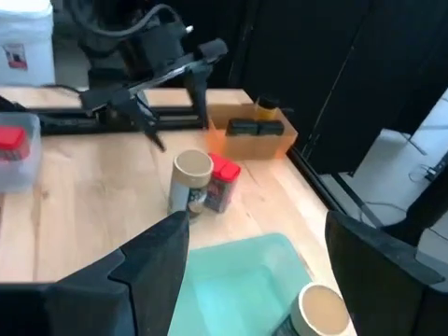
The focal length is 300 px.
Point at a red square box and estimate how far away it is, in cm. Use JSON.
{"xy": [226, 182], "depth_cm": 47.8}
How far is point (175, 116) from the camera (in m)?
0.689
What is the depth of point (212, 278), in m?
0.429
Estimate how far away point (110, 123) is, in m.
0.609
